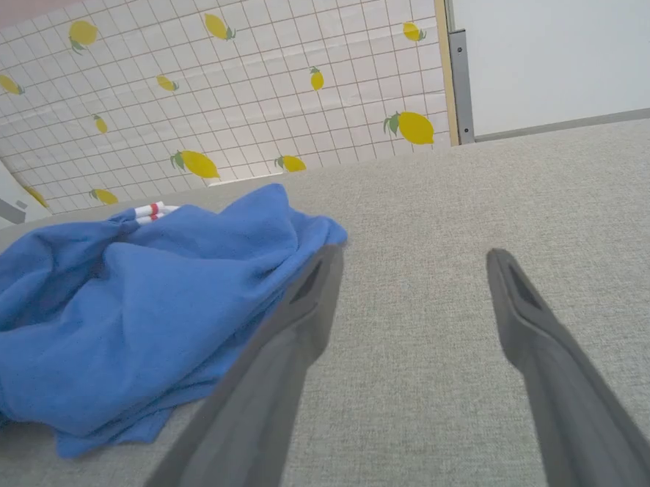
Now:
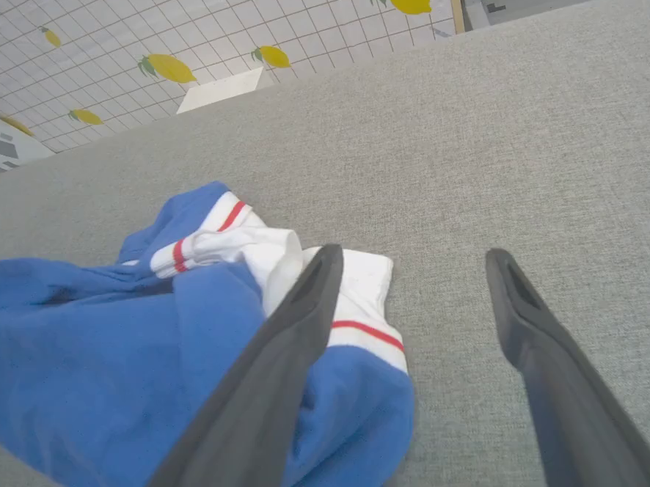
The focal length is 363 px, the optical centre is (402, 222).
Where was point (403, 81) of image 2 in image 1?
[414, 168]
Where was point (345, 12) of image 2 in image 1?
[362, 136]
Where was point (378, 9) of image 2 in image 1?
[389, 137]
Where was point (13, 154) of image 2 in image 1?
[20, 221]
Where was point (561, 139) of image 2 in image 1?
[544, 207]
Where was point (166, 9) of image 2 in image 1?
[210, 116]
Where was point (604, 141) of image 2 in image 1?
[579, 210]
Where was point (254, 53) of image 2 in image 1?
[277, 160]
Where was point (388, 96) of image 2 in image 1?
[401, 177]
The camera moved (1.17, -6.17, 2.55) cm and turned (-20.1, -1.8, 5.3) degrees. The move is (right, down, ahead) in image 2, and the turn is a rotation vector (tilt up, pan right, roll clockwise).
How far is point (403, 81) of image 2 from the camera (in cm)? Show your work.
Same point in image 1: (414, 168)
Lens distortion: small
Corrected for the turn = (414, 168) rotated by (20.1, 1.8, -5.3) degrees = (416, 23)
Shift in y = 23 - 81 = -58 px
Pixels from centre = 23 - 222 = -199 px
Depth = (focal length × move down - pixels from centre × move ahead) / shift = (363 × (-6.17) - (-199) × 2.55) / (-58) = (-2239.71 - (-507.45)) / (-58) = -1732.26 / (-58) = 29.9 cm
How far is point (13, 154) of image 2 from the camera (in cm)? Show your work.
Same point in image 1: (20, 221)
Lens distortion: too large to triangulate
Depth ≈ 106.8 cm
